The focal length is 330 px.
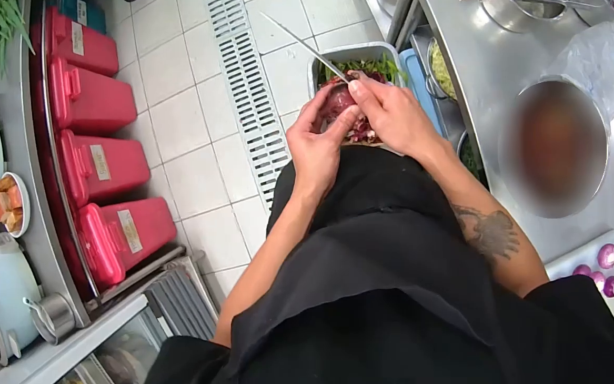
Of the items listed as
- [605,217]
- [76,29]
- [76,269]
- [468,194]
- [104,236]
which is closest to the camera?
[468,194]

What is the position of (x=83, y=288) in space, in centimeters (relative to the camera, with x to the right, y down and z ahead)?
(-77.2, 32.6, 89.1)

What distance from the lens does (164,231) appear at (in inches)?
56.35

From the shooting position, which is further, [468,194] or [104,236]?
[104,236]

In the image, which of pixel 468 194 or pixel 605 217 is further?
pixel 605 217

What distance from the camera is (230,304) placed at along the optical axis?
39.4 centimetres

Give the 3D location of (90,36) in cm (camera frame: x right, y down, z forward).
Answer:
(-114.5, -81.1, 128.1)

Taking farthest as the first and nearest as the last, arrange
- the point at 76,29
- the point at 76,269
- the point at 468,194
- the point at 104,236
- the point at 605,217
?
the point at 76,29 → the point at 104,236 → the point at 76,269 → the point at 605,217 → the point at 468,194

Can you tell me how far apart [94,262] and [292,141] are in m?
1.021

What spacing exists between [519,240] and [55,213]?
1248 mm

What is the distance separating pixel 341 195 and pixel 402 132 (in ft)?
0.583

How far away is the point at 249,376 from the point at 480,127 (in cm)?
54.0

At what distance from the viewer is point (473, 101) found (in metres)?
0.518

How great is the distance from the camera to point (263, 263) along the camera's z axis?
40.5 cm

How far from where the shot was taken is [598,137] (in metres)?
0.469

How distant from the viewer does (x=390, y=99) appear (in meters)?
0.369

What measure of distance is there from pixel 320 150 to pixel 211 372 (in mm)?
277

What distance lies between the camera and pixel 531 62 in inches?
19.16

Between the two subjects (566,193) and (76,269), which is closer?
(566,193)

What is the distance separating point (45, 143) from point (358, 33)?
4.378ft

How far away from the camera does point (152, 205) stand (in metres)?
1.466

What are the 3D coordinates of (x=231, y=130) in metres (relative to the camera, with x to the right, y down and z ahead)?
(-0.351, -0.285, 1.466)

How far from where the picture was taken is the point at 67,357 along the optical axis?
0.654 metres
